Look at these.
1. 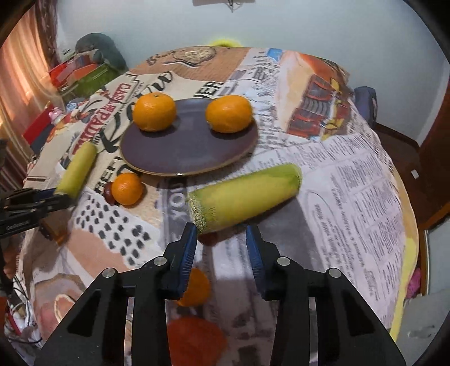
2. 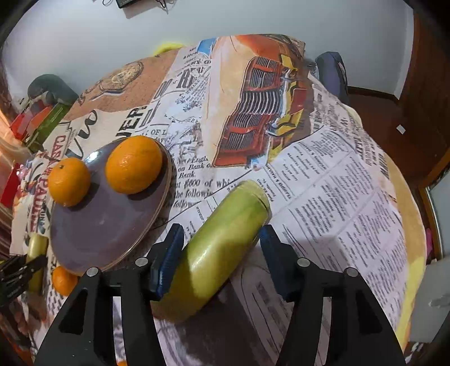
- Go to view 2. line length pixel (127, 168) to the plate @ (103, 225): 76 mm
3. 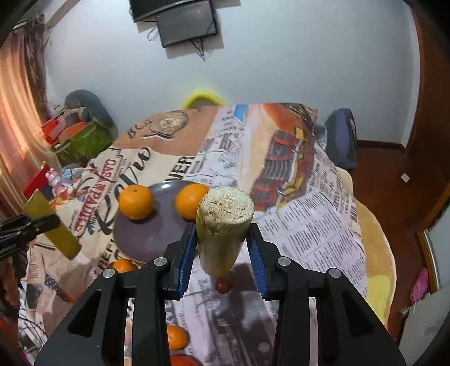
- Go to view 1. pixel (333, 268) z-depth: 63 mm
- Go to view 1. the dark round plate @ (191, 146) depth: 223 mm
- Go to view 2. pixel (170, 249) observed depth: 84 mm
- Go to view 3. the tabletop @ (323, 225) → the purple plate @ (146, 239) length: 284 mm
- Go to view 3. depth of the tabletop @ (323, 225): 227 mm
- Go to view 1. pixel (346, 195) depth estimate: 161 mm
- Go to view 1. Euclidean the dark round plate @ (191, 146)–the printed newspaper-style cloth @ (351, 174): 214 mm
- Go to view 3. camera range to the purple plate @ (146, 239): 264 mm
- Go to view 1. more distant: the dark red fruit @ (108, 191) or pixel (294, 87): pixel (294, 87)
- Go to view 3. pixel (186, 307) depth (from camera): 183 mm
